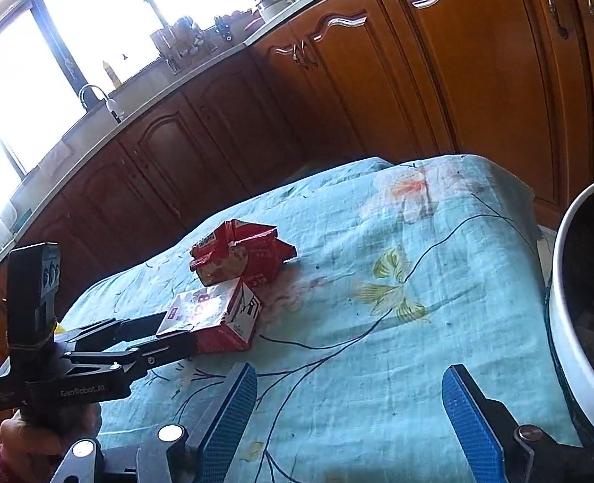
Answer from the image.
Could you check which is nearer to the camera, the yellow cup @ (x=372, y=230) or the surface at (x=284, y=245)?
I can't see the yellow cup here.
